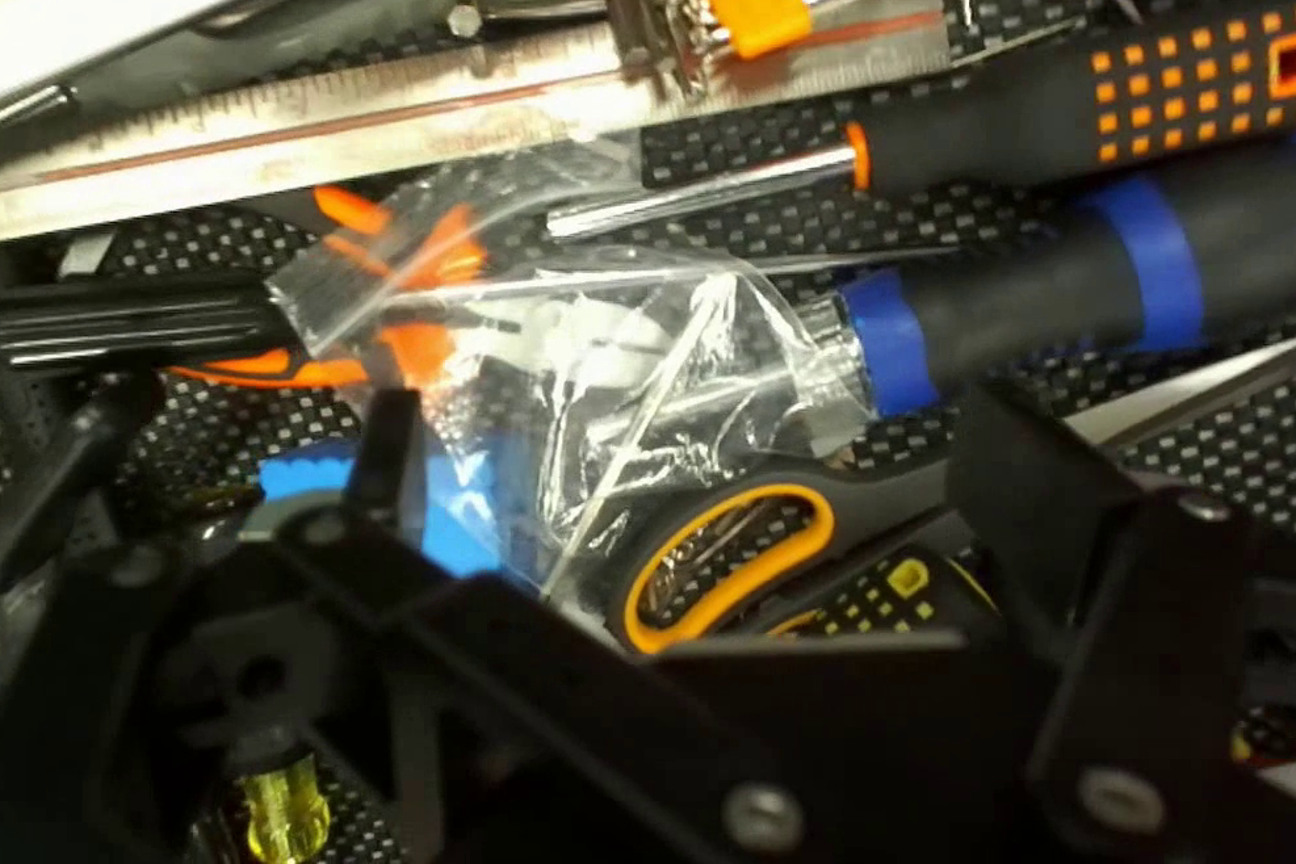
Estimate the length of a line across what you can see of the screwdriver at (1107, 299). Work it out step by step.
Actual size ≈ 3.9 cm
Endpoints: (1073, 207), (1126, 350)
Size in the image = √((1126 - 1073)² + (350 - 207)²) = 153 px
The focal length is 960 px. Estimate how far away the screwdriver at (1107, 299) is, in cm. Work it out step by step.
Depth = focal length · actual size / size in the image = 960 · 3.9 / 153 = 24.5 cm
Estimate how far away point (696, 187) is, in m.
0.26
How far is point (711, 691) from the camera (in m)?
0.08
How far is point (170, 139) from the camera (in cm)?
25.3
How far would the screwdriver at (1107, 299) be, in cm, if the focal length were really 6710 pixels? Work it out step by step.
Depth = focal length · actual size / size in the image = 6710 · 3.9 / 153 = 171.0 cm
